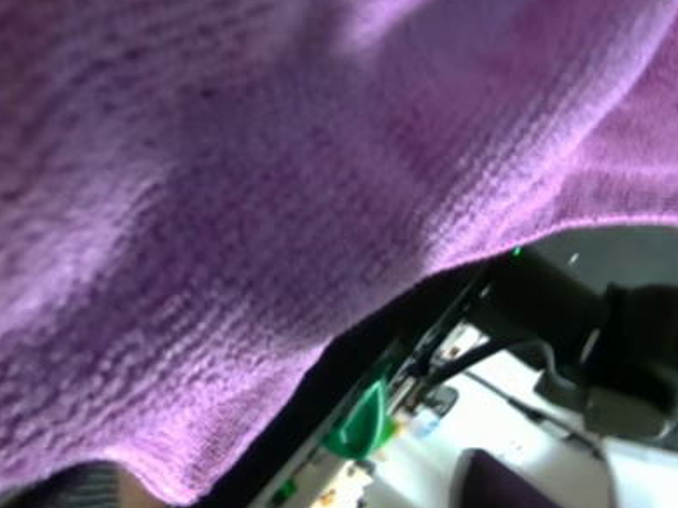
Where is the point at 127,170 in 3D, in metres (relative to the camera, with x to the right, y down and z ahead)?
(-0.023, -0.009, 0.059)

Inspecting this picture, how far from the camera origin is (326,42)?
78 millimetres

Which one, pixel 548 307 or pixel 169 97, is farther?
pixel 548 307

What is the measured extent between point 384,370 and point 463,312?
0.305 feet

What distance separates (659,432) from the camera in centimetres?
30.1

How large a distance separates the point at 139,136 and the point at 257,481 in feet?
0.584

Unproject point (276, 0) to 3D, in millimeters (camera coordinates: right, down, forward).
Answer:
(-8, -30, 67)

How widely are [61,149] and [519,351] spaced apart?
1.081 ft

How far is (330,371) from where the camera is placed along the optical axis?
0.244 m

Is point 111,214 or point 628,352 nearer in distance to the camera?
point 111,214

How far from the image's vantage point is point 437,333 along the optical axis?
1.049ft

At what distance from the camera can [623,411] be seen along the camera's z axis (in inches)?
12.04

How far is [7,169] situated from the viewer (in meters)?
0.046

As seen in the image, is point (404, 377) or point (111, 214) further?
point (404, 377)

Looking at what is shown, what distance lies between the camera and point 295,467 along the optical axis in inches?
9.07

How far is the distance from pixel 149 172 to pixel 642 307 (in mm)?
330

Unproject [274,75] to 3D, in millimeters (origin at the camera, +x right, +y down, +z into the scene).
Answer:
(-8, -23, 72)

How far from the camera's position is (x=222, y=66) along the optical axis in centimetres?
6.5

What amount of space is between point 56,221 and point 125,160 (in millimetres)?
10

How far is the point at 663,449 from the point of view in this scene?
12.36 inches

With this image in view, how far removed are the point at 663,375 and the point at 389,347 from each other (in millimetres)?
140
